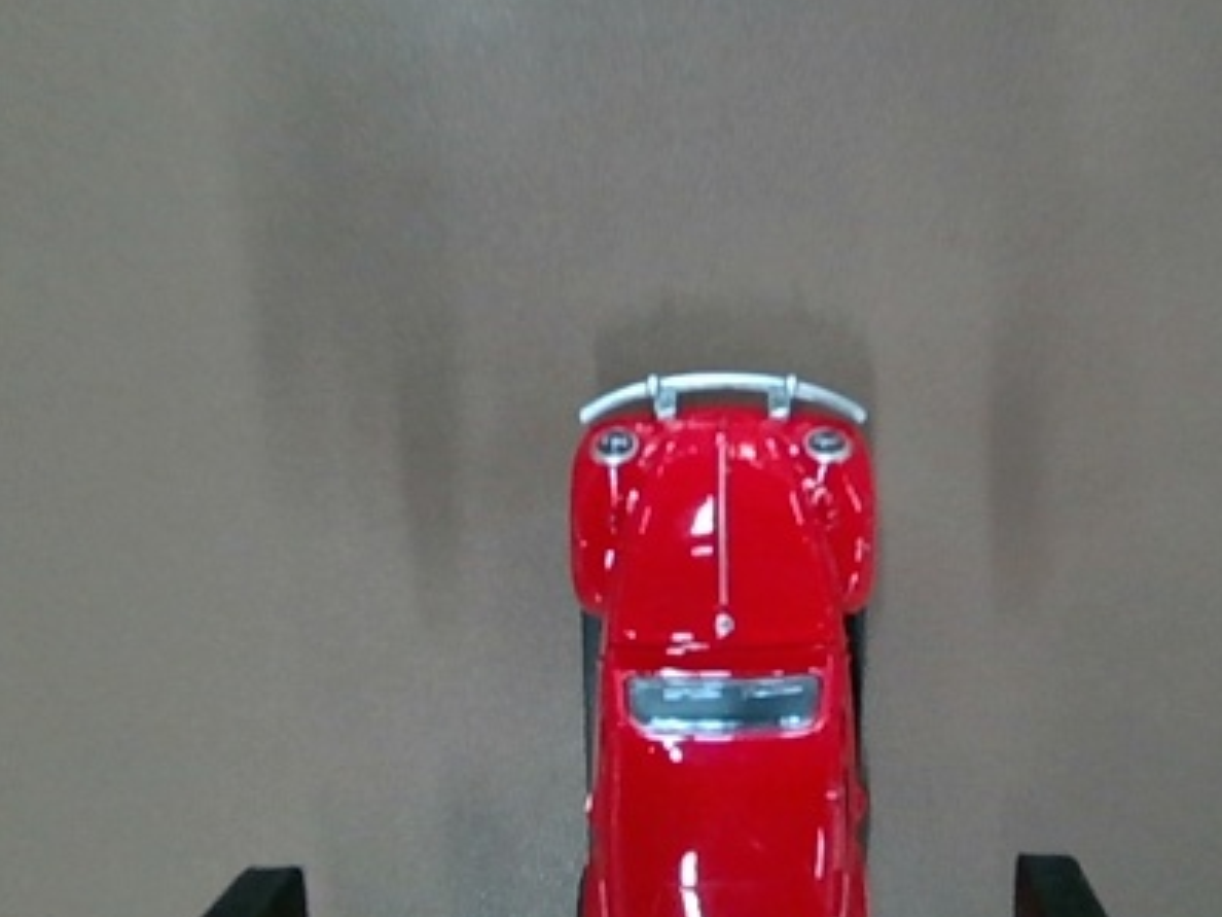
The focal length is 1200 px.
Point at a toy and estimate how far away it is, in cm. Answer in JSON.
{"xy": [723, 510], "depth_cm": 16.1}
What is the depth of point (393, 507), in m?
0.19
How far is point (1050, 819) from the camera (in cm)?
20.1
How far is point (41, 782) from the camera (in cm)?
19.5
